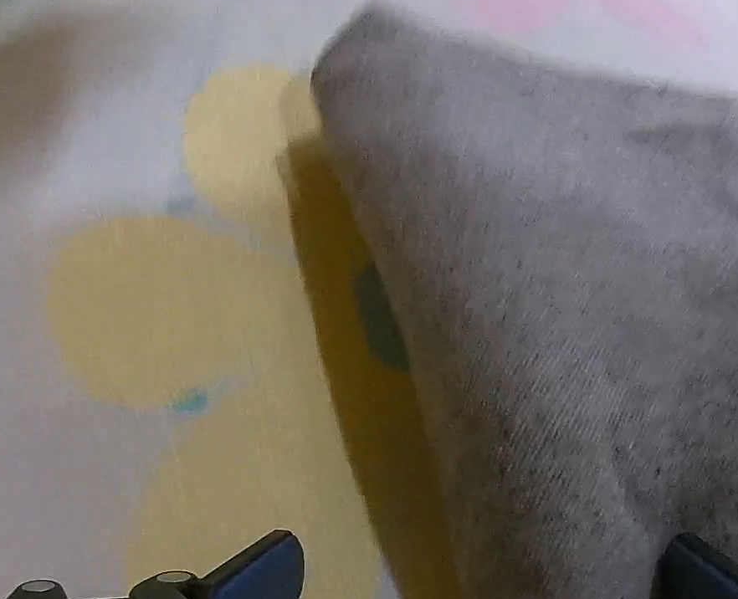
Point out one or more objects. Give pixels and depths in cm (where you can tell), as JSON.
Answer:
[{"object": "flowered bed sheet", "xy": [29, 116], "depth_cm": 26.2}, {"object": "grey speckled pants", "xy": [615, 309]}]

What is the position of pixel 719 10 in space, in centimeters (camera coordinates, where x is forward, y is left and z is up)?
(35.4, -23.0, 21.6)

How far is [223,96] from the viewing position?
0.256 m

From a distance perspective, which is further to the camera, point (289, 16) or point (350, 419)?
point (289, 16)

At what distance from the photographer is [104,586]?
125mm

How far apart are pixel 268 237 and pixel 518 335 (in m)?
0.096

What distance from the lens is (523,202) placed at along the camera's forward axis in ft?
0.496

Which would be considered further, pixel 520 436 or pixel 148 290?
pixel 148 290

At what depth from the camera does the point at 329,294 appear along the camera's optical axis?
0.590 feet

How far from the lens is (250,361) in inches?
6.50

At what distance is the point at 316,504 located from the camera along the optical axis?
13.9 centimetres

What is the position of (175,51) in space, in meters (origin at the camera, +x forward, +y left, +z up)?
(0.290, 0.101, 0.128)

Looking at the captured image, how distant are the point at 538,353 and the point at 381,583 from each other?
6.1 cm

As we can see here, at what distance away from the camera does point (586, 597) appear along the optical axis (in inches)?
3.98

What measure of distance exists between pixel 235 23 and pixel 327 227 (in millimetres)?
176

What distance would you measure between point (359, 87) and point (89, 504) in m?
0.143

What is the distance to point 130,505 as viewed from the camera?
139 millimetres

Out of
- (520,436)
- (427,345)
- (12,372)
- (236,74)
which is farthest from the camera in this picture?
(236,74)
